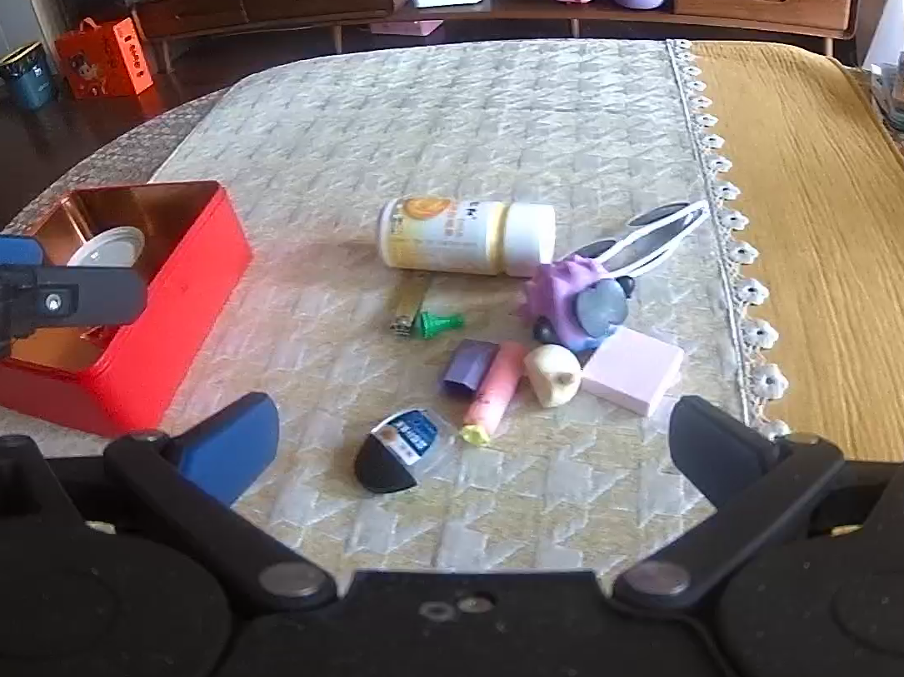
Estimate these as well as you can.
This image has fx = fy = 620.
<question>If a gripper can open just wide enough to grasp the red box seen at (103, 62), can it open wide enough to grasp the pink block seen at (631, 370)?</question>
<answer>yes</answer>
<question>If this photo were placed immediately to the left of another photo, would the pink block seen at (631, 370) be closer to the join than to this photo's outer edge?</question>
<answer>yes</answer>
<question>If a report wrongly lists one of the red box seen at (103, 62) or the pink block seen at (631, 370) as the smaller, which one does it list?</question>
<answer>the red box</answer>
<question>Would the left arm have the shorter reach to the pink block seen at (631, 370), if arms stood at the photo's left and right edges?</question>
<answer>no</answer>
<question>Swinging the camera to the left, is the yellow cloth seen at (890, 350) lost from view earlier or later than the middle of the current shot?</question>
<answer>earlier</answer>
